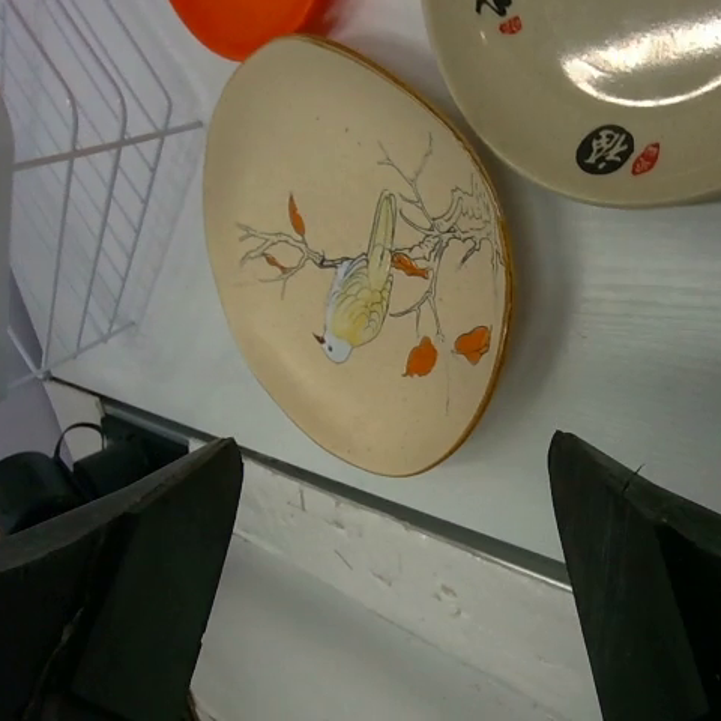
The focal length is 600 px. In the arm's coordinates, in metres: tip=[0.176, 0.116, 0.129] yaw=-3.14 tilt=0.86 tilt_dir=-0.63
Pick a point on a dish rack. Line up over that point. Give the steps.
Dish rack: at (98, 108)
Where the gripper would land: (602, 329)
Gap right in the picture ≈ -0.387 m
Gap up in the picture ≈ 0.081 m
Picture right, in the arm's axes = (cos(yaw), sin(yaw)) = (cos(-3.14), sin(-3.14)) = (-1.000, -0.002)
Picture up, in the arm's axes = (-sin(yaw), cos(yaw)) = (0.002, -1.000)
Move = gap right × picture right + gap up × picture up = -0.387 × (-1.000, -0.002) + 0.081 × (0.002, -1.000) = (0.387, -0.080) m
Goal = tip + move = (0.176, 0.116) + (0.387, -0.080) = (0.563, 0.036) m
Distance to move = √(0.387² + (-0.080)²) = 0.395 m
Already lined up (within 0.02 m)? 0.395 ≥ 0.02, so no
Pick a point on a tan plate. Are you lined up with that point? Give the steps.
Tan plate: at (358, 236)
Where the gripper would land: (602, 329)
Gap right in the picture ≈ -0.118 m
Gap up in the picture ≈ 0.022 m
Picture right, in the arm's axes = (cos(yaw), sin(yaw)) = (cos(-3.14), sin(-3.14)) = (-1.000, -0.002)
Picture up, in the arm's axes = (-sin(yaw), cos(yaw)) = (0.002, -1.000)
Move = gap right × picture right + gap up × picture up = -0.118 × (-1.000, -0.002) + 0.022 × (0.002, -1.000) = (0.118, -0.022) m
Goal = tip + move = (0.176, 0.116) + (0.118, -0.022) = (0.294, 0.094) m
Distance to move = √(0.118² + (-0.022)²) = 0.120 m
Lined up (within 0.02 m)? 0.120 ≥ 0.02, so no
